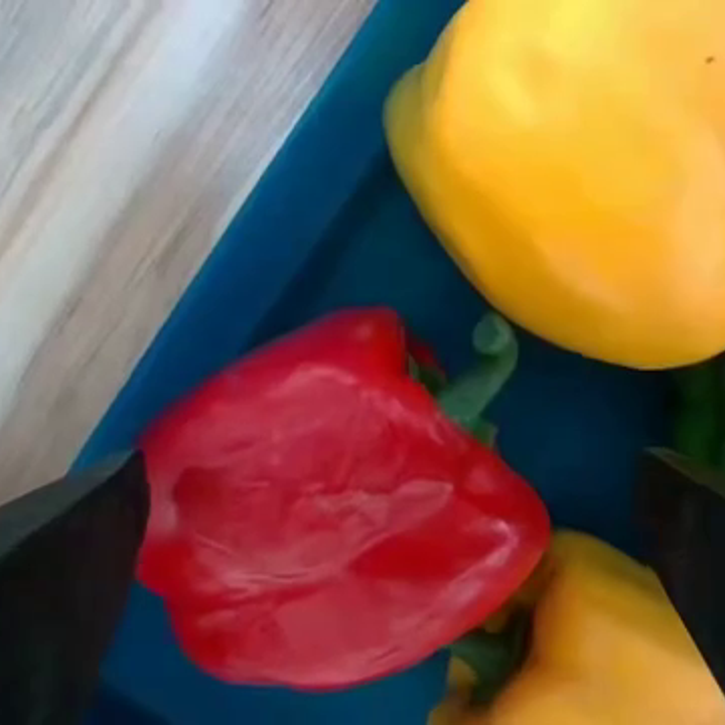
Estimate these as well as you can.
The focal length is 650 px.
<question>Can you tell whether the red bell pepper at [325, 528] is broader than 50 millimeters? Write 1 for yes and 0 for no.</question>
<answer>1</answer>
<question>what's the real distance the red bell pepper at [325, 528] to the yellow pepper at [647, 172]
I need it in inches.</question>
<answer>Around 3 inches, point to point.</answer>
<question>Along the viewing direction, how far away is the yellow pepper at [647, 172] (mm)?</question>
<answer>Estimated at 101 millimeters.</answer>
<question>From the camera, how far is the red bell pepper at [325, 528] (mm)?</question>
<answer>About 119 millimeters.</answer>
